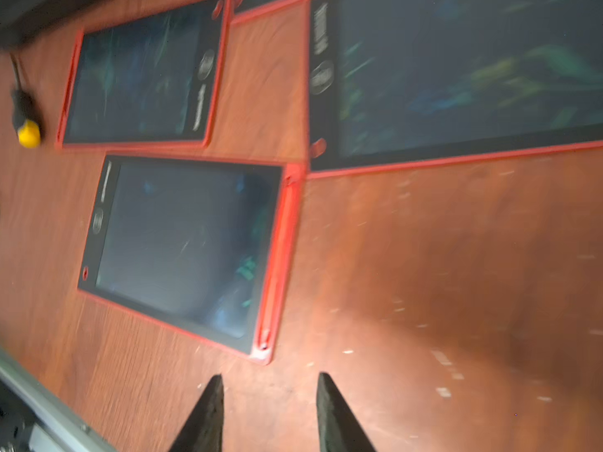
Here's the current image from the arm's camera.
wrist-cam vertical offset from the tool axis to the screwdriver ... up: 5.2 centimetres
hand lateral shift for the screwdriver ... left: 30.4 centimetres
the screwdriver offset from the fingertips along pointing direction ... 29.2 centimetres
